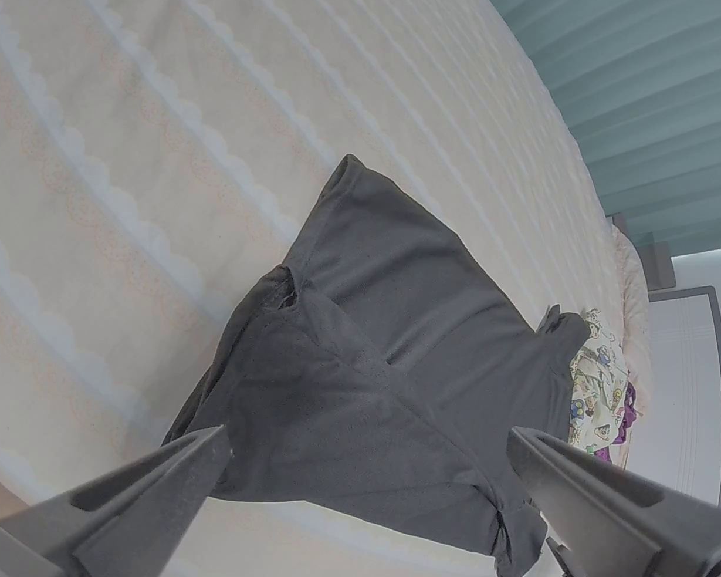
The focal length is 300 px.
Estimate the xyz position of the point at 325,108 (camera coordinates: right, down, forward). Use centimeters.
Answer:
(-3.3, -16.4, 25.3)

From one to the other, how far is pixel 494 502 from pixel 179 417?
375mm

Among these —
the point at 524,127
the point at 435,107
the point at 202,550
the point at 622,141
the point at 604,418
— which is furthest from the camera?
the point at 622,141

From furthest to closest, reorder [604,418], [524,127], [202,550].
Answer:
[524,127], [604,418], [202,550]

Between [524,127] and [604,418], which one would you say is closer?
[604,418]

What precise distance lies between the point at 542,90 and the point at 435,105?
0.806 m

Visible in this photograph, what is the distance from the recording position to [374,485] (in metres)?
0.219

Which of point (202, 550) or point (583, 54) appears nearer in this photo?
point (202, 550)

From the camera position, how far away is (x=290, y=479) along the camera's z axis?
0.590 feet

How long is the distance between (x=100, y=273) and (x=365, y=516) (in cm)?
25.5

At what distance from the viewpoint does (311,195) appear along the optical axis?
0.233 meters

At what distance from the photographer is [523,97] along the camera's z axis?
64.1cm

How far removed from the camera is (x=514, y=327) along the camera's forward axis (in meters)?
0.388

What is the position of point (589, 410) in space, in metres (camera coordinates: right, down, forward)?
(0.453, 0.242, 0.489)

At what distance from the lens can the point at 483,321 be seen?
344 mm

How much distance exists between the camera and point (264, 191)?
0.687 feet

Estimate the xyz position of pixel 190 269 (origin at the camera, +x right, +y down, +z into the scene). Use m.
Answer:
(-0.104, -0.012, 0.173)

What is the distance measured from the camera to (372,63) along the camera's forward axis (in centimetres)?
30.4

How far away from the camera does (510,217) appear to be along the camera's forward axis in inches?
17.28

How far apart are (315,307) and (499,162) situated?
41.7 centimetres

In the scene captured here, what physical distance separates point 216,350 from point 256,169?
0.422ft

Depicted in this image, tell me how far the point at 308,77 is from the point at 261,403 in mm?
276

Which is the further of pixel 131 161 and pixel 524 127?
pixel 524 127
